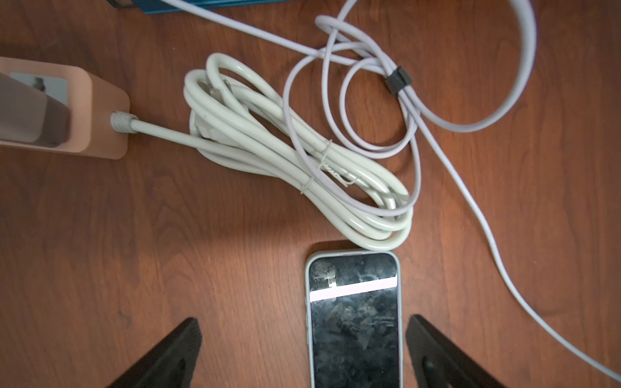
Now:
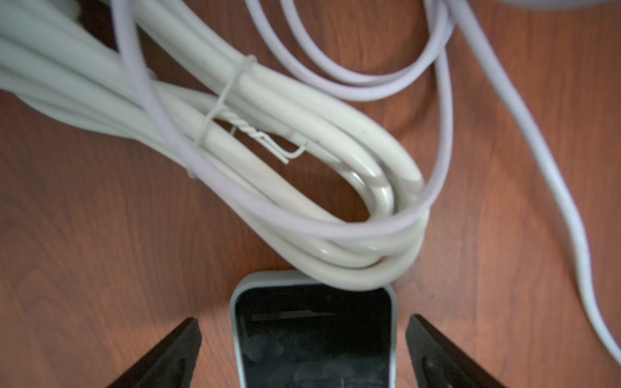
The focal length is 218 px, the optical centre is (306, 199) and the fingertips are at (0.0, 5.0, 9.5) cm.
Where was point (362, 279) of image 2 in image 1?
[382, 244]
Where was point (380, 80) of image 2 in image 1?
[386, 149]
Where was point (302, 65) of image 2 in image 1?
[349, 142]
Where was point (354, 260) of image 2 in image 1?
[377, 234]
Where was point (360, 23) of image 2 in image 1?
[373, 122]
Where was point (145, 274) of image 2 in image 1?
[249, 255]
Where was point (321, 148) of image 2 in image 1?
[360, 180]
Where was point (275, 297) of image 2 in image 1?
[331, 262]
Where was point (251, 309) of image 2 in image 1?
[317, 271]
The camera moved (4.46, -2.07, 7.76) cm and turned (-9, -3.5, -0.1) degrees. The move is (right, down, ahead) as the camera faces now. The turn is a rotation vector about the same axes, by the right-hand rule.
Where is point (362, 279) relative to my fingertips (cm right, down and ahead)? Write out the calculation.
Match in image 1: (382, 244)
Lens distortion: small
Without the rotation = (382, 244) rotated by (9, 3.5, 0.1) degrees = (396, 210)
Disparity in y = 210 - 279 = -69 px
Pixels from centre = 210 - 199 = 11 px
Depth = (focal length × move down - pixels from centre × move ahead) / disparity = (218 × (-2.07) - 11 × 7.76) / (-69) = (-451.26 - 85.36) / (-69) = -536.62 / (-69) = 7.8 cm
Right of the camera ≈ 2.0 cm
Down from the camera ≈ 2.7 cm
Offset = (right, down, depth) - fingertips = (2.0, 2.7, 7.8) - (0.0, 5.0, 9.5) = (2.0, -2.3, -1.7) cm
Is that point where the fingertips would close? no
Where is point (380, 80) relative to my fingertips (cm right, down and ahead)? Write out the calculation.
Match in image 1: (386, 149)
Lens distortion: small
Without the rotation = (386, 149) rotated by (9, 3.5, 0.1) degrees = (406, 110)
Disparity in y = 110 - 80 = 30 px
Pixels from centre = 110 - 199 = -89 px
Depth = (focal length × move down - pixels from centre × move ahead) / disparity = (218 × (-2.07) - (-89) × 7.76) / 30 = (-451.26 - (-690.64)) / 30 = 239.38 / 30 = 8.0 cm
Right of the camera ≈ 2.7 cm
Down from the camera ≈ -4.1 cm
Offset = (right, down, depth) - fingertips = (2.7, -4.1, 8.0) - (0.0, 5.0, 9.5) = (2.7, -9.1, -1.5) cm
Is that point where the fingertips would close? no
